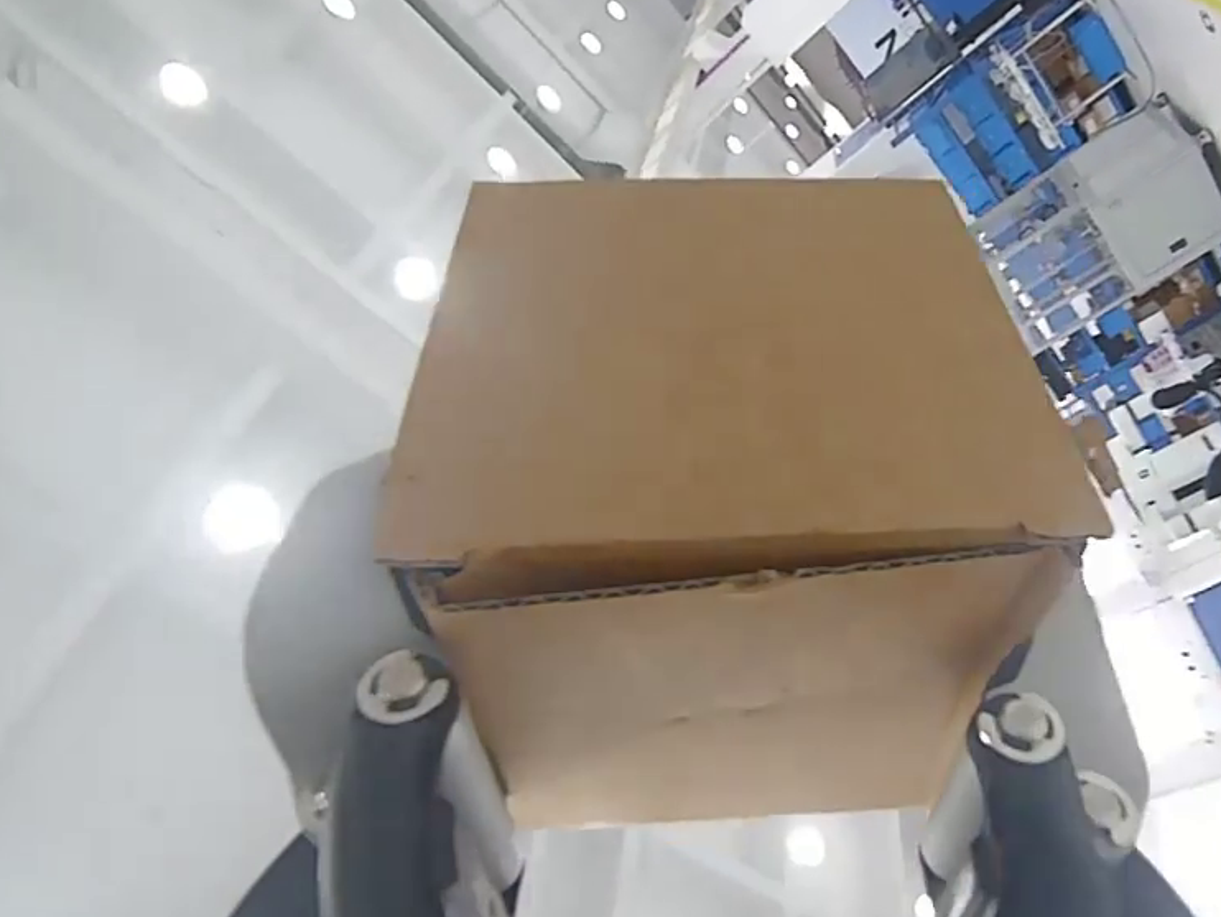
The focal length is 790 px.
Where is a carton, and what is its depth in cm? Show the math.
Pixel: (724, 481)
Edges: (377, 514), (1089, 483)
Size in pixels = sqrt((1089 - 377)^2 + (514 - 483)^2) = 713 px
Actual size ≈ 8.2 cm
Distance from the camera = focal length * actual size / size in pixels = 790 * 8.2 / 713 = 9.1 cm
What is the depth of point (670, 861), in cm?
616.0
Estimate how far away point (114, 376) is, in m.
4.318
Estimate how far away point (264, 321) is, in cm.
499.1
